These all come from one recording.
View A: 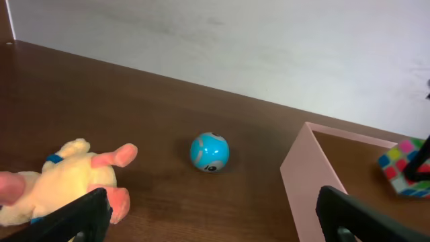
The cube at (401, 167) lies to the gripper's right.
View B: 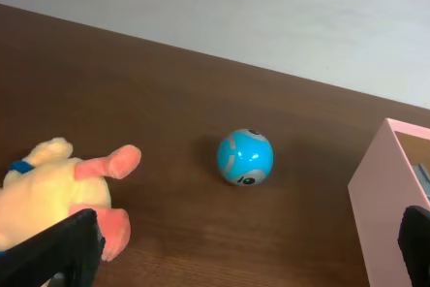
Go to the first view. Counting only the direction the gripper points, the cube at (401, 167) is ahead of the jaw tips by 164 millimeters.
